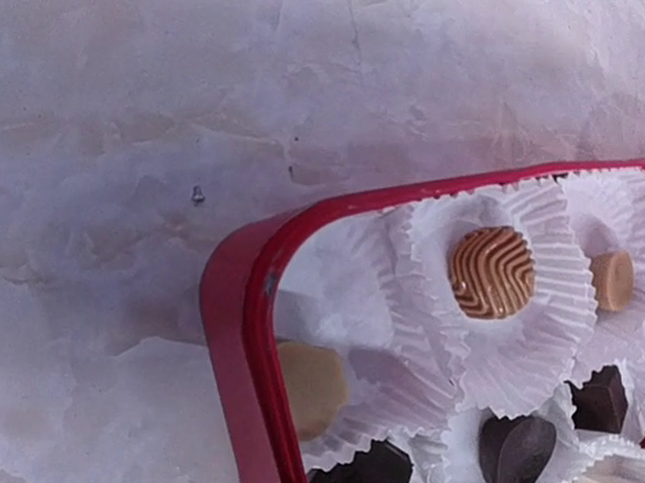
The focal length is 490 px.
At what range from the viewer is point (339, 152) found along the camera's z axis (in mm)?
149

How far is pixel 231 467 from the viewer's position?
13.2 cm

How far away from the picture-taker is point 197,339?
13.0 centimetres

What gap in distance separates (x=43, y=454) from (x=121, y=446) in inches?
0.92

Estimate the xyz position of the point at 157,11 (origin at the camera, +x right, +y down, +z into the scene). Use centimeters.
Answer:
(-4.8, -6.9, 12.9)

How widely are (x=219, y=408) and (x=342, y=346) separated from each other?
0.040m

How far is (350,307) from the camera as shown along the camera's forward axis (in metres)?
0.133

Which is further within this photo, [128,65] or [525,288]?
[525,288]

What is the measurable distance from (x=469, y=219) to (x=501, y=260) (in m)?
0.016

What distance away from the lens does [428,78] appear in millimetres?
163

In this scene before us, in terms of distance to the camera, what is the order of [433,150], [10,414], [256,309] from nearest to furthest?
1. [256,309]
2. [10,414]
3. [433,150]

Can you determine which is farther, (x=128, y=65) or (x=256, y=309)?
(x=128, y=65)

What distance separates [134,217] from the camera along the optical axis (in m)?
0.126

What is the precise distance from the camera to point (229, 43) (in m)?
0.137

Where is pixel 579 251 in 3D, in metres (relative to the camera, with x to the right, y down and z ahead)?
(0.087, 0.002, 0.151)

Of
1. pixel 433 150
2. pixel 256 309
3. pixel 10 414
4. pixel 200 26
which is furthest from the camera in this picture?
pixel 433 150

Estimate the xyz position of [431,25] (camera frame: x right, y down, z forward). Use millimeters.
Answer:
(40, -79, 165)

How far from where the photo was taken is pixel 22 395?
111 millimetres

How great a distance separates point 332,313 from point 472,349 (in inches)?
1.90

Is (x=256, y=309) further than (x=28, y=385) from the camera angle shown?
No

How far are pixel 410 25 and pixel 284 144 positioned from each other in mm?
67

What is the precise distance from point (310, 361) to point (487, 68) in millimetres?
128

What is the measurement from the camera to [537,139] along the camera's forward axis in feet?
0.598
